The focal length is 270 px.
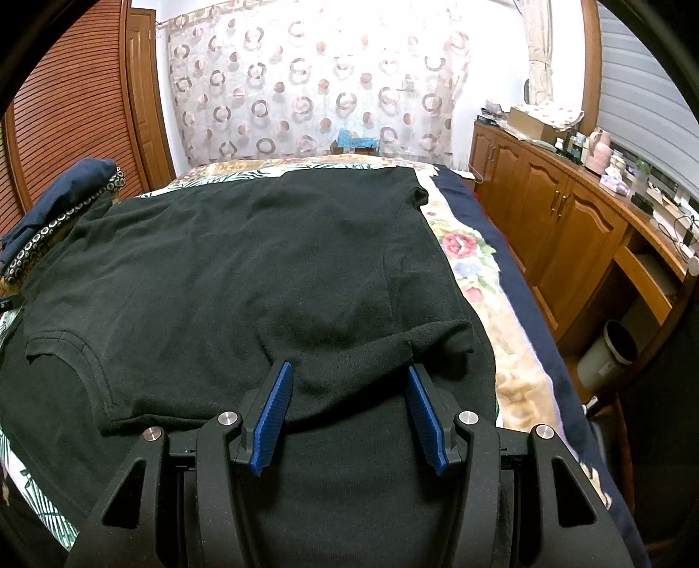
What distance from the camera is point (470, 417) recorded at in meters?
0.076

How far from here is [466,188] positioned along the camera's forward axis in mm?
1043

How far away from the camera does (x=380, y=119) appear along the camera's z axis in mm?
1594

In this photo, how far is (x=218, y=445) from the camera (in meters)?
0.063

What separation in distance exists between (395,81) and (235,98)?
1.146 m

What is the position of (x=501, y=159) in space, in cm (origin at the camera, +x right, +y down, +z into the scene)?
(91.3, -82.8, 128.5)

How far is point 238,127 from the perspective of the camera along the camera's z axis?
1.626 m

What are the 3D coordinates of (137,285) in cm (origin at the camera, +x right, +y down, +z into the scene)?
(-20.1, -1.1, 20.0)

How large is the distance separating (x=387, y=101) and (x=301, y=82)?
2.024ft

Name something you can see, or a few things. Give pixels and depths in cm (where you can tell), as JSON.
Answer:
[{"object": "T-shirt", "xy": [227, 280]}, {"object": "bed", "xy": [476, 280], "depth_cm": 59.9}, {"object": "floral blanket", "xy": [468, 258], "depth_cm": 65.7}]

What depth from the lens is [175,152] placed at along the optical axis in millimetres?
1707

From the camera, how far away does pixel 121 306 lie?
180 millimetres

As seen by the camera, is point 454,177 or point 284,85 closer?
point 454,177

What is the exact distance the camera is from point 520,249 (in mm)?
1214

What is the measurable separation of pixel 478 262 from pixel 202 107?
2172mm

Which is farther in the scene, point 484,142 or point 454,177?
point 484,142

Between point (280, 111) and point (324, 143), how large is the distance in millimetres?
418

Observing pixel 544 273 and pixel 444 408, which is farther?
pixel 544 273
